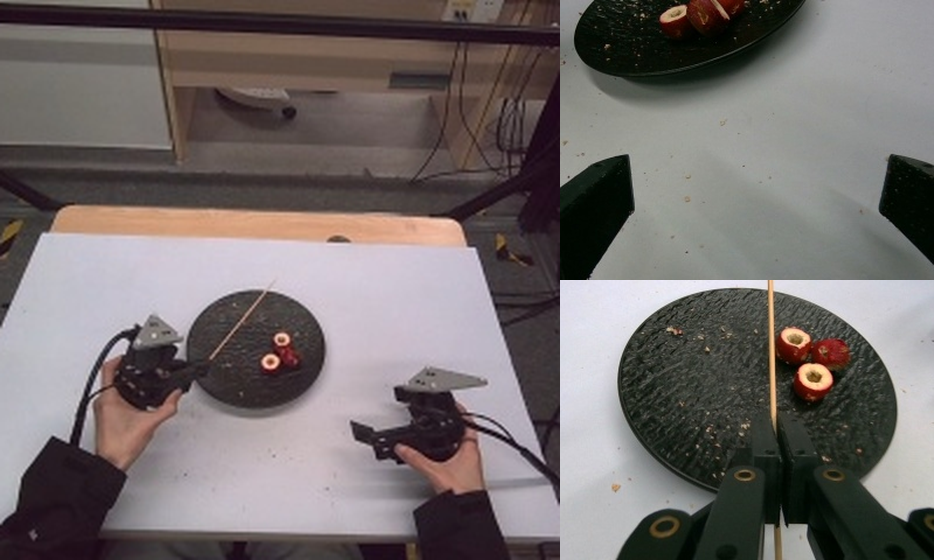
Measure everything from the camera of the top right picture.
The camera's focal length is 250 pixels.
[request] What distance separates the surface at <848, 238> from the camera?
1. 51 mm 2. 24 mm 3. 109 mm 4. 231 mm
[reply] 3
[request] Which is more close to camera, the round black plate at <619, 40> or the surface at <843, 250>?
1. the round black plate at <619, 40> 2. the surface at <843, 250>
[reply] 2
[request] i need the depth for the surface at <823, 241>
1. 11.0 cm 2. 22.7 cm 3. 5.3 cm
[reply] 1
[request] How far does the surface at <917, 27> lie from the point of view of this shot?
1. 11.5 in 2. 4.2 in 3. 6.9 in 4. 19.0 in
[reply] 3
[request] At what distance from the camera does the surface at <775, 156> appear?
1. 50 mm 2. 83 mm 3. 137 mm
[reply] 3
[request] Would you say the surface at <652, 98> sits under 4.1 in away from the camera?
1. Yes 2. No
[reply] 2
